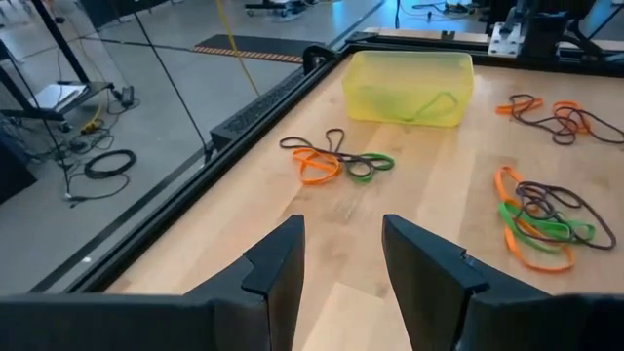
| fingertip plane to the black frame rail located at [104, 271] | 16.8 cm |
| the shallow yellow plastic basket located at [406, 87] distance along gripper axis | 37.0 cm |
| shift to point the fingers at the shallow yellow plastic basket | Right by 11.9 cm, then up by 2.5 cm |
| the black frame rail located at [104, 271] left-right offset from the gripper axis | Left by 22.3 cm |
